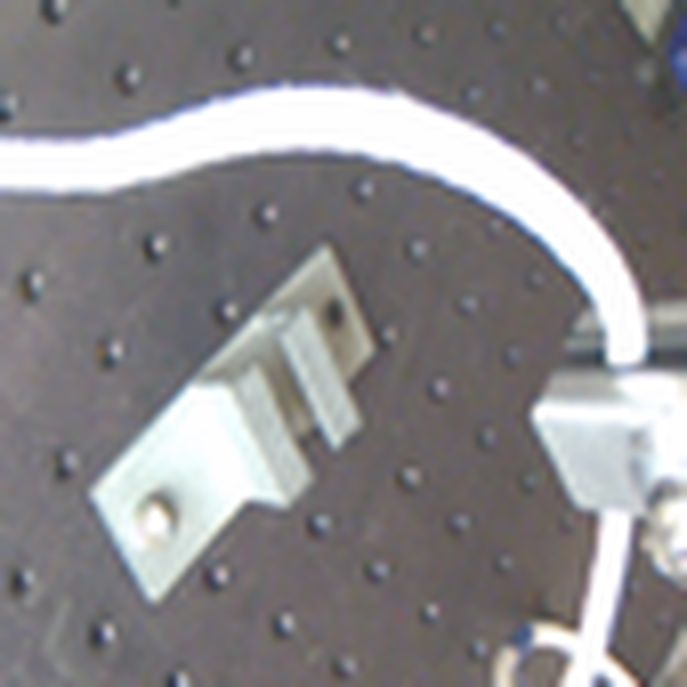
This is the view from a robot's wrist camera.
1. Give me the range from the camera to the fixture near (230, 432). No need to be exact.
22 centimeters.
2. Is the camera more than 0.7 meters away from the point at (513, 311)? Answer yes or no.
No.
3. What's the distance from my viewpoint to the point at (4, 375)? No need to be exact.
20 centimeters.
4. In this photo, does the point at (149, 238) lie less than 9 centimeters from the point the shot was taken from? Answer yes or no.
No.
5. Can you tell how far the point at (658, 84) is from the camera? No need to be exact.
35 centimeters.
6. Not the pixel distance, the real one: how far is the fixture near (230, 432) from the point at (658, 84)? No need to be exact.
23 centimeters.
